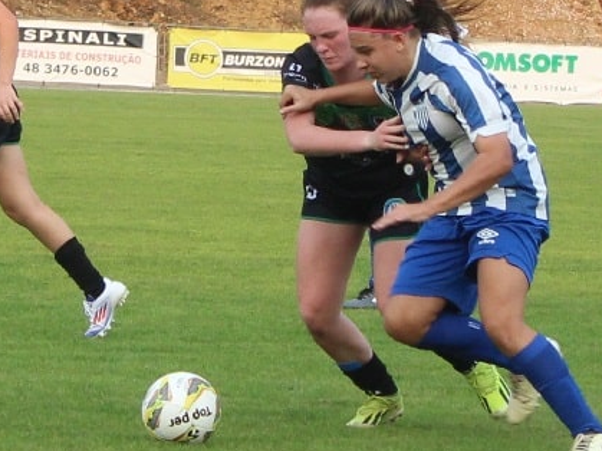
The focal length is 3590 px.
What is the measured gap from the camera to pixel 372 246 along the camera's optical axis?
12924 millimetres

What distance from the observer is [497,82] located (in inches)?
431

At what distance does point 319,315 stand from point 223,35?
4876 centimetres

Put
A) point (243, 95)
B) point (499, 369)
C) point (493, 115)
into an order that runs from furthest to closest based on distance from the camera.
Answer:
point (243, 95), point (499, 369), point (493, 115)

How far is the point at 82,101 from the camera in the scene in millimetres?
51993

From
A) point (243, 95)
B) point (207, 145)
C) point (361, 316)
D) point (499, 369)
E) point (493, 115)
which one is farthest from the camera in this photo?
point (243, 95)

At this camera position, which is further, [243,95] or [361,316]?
[243,95]

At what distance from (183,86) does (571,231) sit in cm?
3677

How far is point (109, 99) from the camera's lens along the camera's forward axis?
175 ft

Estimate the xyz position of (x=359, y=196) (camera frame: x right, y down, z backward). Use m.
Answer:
(0.20, -0.10, -12.40)

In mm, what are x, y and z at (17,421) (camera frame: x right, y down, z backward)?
(-948, 657, -12025)

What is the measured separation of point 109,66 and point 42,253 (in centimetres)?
4020

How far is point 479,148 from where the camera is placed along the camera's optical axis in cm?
1063

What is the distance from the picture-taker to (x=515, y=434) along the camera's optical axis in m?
12.1

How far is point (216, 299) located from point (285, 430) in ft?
19.6

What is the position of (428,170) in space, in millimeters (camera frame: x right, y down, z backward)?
(408, -177, -11488)

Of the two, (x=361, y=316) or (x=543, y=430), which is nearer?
(x=543, y=430)

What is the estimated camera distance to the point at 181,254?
21241mm

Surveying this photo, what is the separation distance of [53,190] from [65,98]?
25045 mm

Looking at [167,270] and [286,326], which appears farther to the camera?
[167,270]

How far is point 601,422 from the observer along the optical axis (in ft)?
37.9

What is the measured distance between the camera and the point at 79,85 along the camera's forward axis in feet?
198

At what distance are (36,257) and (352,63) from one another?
9.10m
